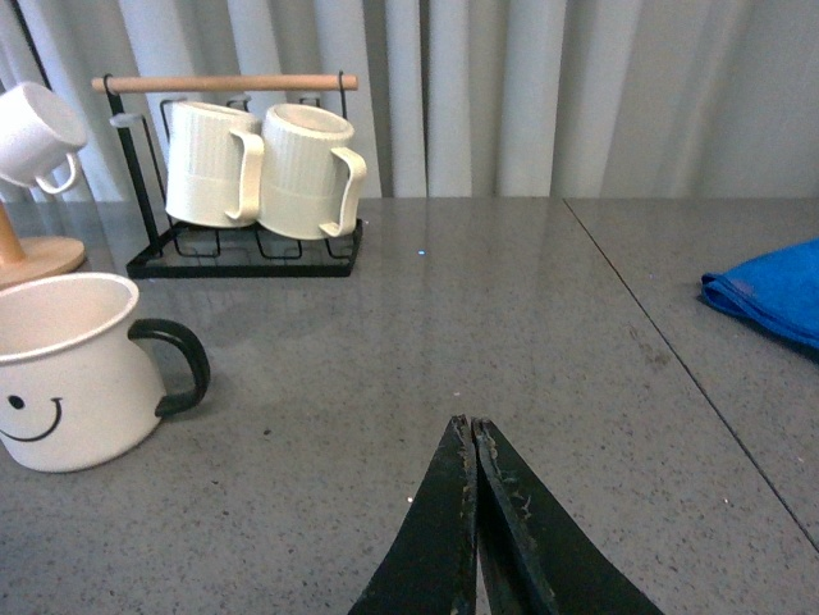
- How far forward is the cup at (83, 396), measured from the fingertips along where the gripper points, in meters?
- 0.134 m forward.
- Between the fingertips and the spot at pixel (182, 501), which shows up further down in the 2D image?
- The spot at pixel (182, 501) is further down in the 2D image.
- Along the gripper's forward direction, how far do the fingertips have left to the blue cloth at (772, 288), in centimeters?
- Close to 30.6 cm.
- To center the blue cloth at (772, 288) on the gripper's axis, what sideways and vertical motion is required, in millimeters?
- Move the gripper 297 mm to the right and 126 mm down.
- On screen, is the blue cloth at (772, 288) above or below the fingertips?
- The blue cloth at (772, 288) appears above the fingertips in the camera image.
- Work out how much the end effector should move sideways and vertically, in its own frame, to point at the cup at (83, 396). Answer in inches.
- Aligning the claw with the cup at (83, 396) in the gripper's own frame takes 7.1 in to the left and 4.0 in down.
